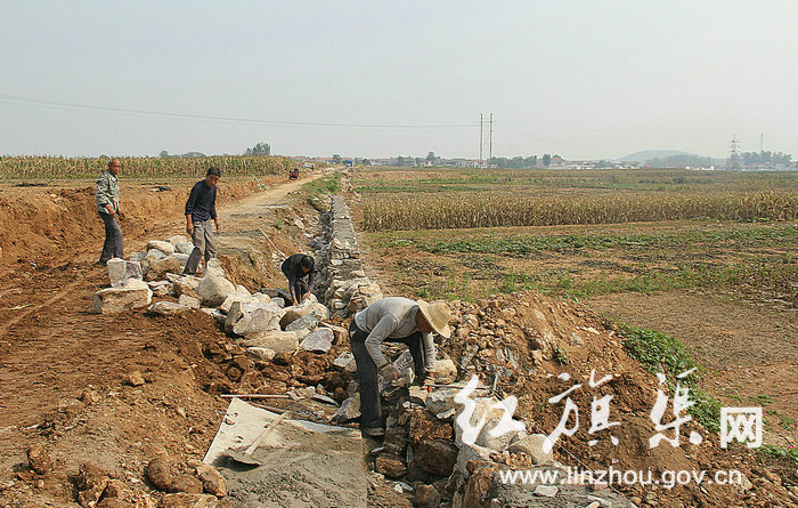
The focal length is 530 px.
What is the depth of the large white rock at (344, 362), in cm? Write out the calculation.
Endpoints: (332, 364), (356, 364)
Real size ≈ 25.3 cm
Size in pixels = 356 − 332 = 24 px
Depth = focal length × real size / size in pixels = 530 × 25.3 / 24 = 558.7 cm
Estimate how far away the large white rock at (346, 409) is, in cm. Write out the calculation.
Endpoints: (358, 393), (339, 423)
Real size ≈ 33.6 cm
Size in pixels = √((358 − 339)² + (423 − 393)²) = 36 px
Depth = focal length × real size / size in pixels = 530 × 33.6 / 36 = 494.7 cm
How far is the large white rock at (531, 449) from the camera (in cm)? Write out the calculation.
Endpoints: (508, 449), (552, 449)
Real size ≈ 31.5 cm
Size in pixels = 552 − 508 = 44 px
Depth = focal length × real size / size in pixels = 530 × 31.5 / 44 = 379.4 cm
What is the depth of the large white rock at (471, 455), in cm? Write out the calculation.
Endpoints: (476, 444), (465, 476)
Real size ≈ 23.9 cm
Size in pixels = √((476 − 465)² + (476 − 444)²) = 34 px
Depth = focal length × real size / size in pixels = 530 × 23.9 / 34 = 372.6 cm
